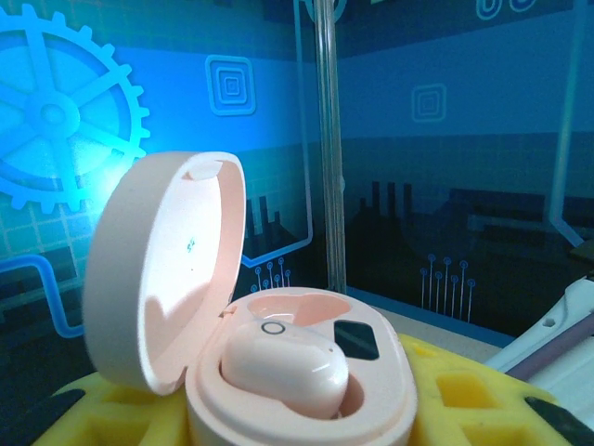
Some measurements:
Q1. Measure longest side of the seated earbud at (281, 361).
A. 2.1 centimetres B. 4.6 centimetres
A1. A. 2.1 centimetres

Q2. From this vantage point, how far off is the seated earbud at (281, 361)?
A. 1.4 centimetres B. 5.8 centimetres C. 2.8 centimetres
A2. B. 5.8 centimetres

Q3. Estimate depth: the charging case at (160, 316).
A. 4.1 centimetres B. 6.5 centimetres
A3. B. 6.5 centimetres

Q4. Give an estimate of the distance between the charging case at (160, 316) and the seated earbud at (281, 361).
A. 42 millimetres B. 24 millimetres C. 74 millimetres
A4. B. 24 millimetres

